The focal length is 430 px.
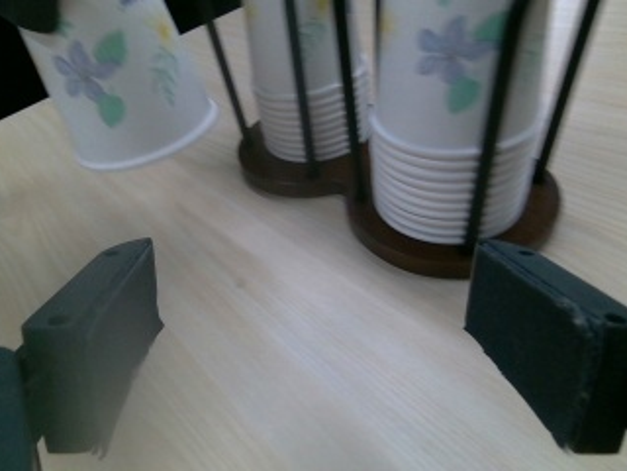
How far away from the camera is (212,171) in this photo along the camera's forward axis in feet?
0.989

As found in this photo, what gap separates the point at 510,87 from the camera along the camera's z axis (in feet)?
0.483

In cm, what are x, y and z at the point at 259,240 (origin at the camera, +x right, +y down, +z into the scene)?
(-3.1, 0.3, 24.4)

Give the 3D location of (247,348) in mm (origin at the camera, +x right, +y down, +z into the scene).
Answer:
(-31, 52, 194)

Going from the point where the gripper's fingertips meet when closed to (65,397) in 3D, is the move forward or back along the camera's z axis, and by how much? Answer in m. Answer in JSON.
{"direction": "back", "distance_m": 0.052}

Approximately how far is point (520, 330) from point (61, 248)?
0.897ft

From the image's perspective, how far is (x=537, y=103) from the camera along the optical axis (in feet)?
0.566

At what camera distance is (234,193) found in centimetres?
27.8

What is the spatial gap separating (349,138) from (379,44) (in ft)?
0.156

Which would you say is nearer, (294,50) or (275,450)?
(275,450)

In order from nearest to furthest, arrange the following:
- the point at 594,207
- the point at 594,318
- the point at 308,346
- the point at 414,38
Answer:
1. the point at 594,318
2. the point at 414,38
3. the point at 308,346
4. the point at 594,207

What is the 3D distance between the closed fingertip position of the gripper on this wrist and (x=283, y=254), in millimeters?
122

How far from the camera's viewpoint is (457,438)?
0.157m

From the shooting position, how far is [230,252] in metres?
0.240

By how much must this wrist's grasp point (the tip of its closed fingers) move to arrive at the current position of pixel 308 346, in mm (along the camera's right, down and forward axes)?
(-1, 43, 78)

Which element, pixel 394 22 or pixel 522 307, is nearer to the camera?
pixel 522 307

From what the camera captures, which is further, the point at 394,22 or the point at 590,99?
the point at 590,99

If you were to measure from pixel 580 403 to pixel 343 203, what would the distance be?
0.642 feet

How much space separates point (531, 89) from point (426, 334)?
0.343ft

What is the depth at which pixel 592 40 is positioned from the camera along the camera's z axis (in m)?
0.356

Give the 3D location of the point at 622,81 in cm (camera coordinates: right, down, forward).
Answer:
(20.7, -10.4, 30.6)

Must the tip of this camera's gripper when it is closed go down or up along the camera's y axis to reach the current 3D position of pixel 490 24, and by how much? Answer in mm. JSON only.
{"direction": "up", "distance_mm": 75}

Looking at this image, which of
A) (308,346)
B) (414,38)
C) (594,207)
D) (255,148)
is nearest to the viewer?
(414,38)

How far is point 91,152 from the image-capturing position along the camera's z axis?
0.574 ft

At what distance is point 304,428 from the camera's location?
0.166m

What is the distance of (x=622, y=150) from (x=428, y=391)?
189 millimetres

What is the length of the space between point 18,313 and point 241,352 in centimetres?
14.1
